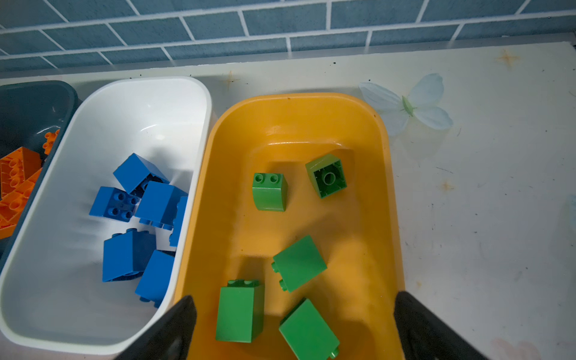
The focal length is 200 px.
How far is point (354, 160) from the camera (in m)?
0.24
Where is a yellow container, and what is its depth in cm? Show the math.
Position in the image: (386, 174)
Opposite edges: (188, 226), (398, 226)
Span in the image = 398 - 188 = 210 px
Real span ≈ 16.6 cm
Distance from the camera = focal length · real span / span in the image = 200 · 16.6 / 210 = 15.8 cm
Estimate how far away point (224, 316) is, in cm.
17.3
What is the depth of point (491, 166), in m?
0.23
